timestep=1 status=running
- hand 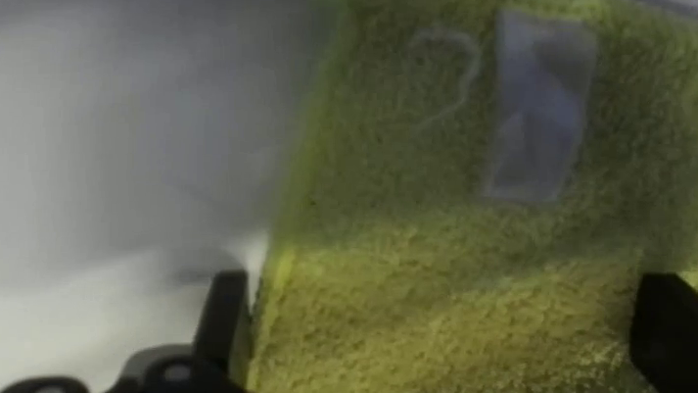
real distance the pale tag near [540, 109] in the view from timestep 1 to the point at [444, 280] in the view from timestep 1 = 4.1 cm
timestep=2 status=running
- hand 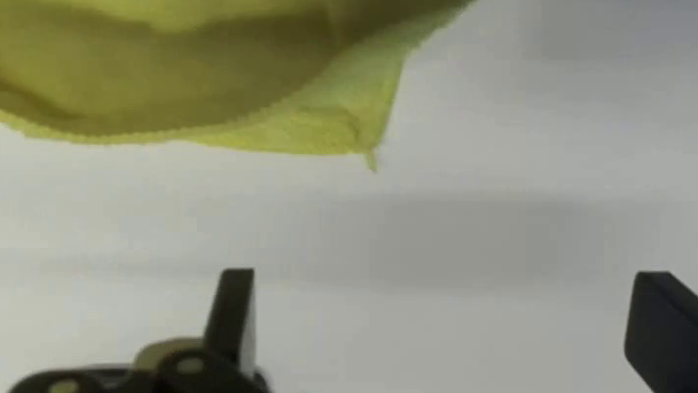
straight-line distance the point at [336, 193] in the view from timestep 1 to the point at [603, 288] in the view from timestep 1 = 6.3 cm
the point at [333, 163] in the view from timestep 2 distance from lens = 24.2 cm
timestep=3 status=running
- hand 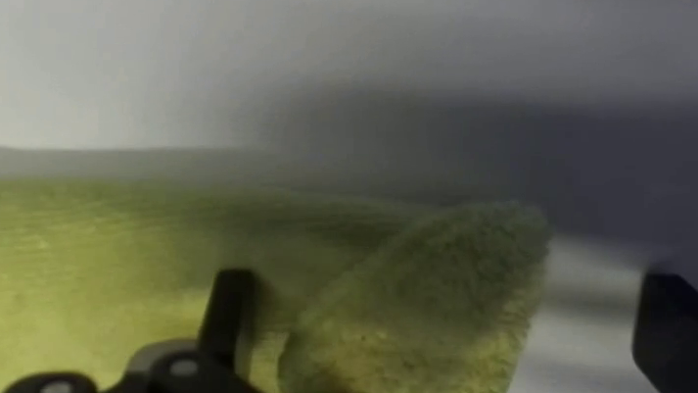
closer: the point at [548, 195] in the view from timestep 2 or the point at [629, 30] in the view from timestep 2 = the point at [629, 30] in the view from timestep 2
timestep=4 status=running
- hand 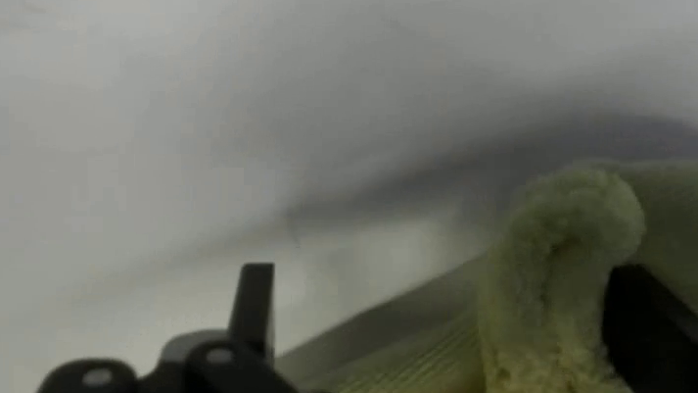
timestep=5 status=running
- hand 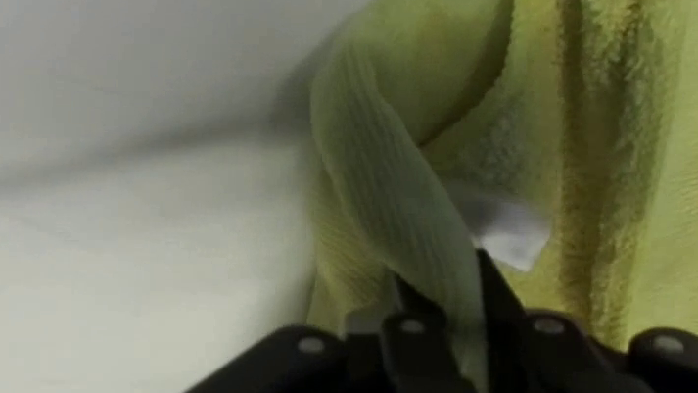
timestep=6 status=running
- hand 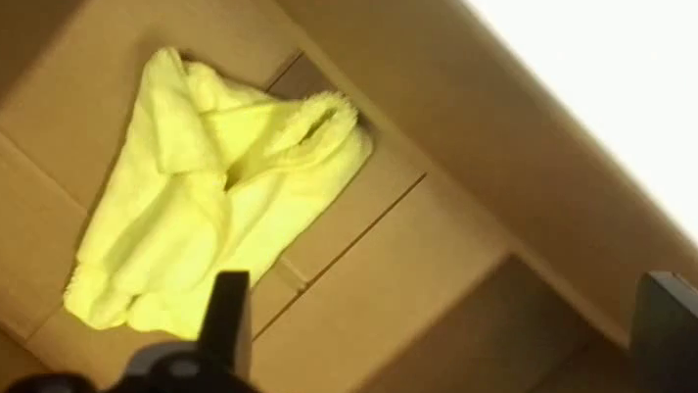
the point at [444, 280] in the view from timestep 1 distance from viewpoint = 15.6 cm
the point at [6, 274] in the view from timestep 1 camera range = 14.7 cm
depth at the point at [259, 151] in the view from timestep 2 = 23.3 cm
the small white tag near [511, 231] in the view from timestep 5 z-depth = 19.7 cm
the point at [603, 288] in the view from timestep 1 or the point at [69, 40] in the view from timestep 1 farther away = the point at [603, 288] in the view from timestep 1
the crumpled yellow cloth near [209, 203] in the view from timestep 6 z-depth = 41.1 cm
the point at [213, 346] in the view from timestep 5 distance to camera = 22.1 cm
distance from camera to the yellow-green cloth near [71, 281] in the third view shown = 16.0 cm
